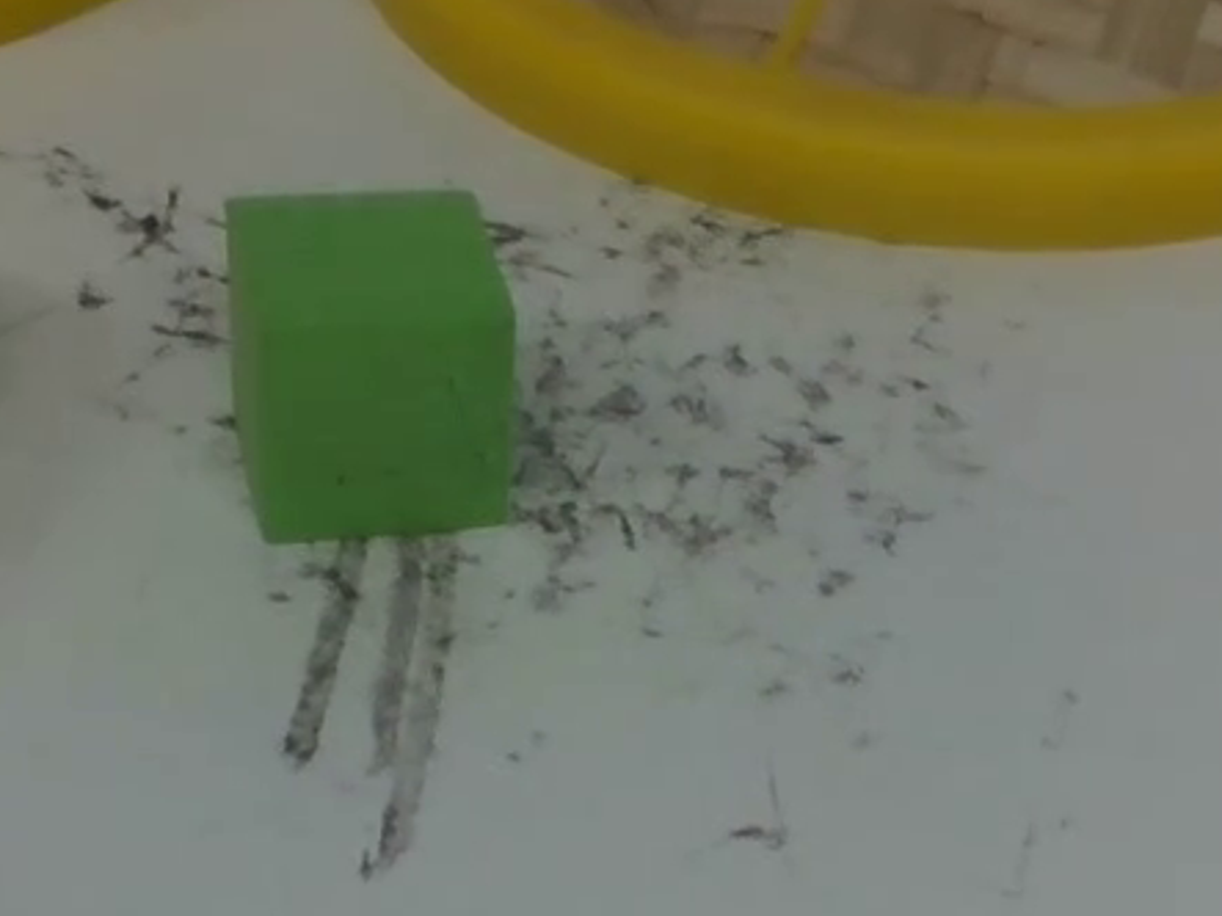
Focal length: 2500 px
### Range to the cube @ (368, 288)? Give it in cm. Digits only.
33.2

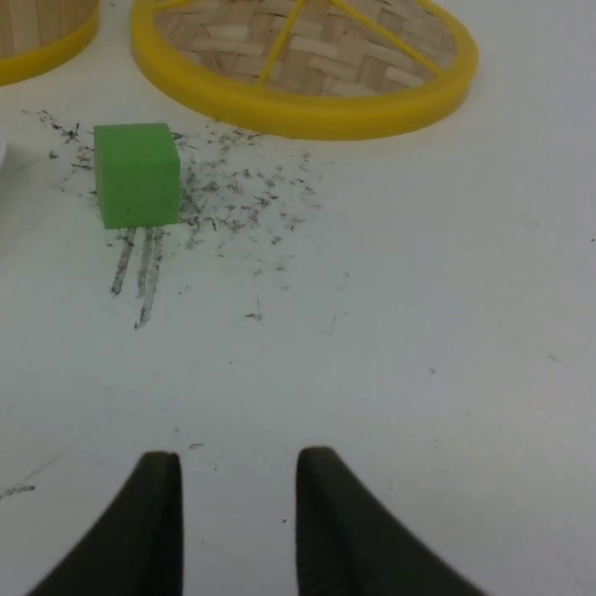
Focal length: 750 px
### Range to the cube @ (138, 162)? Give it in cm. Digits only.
32.8

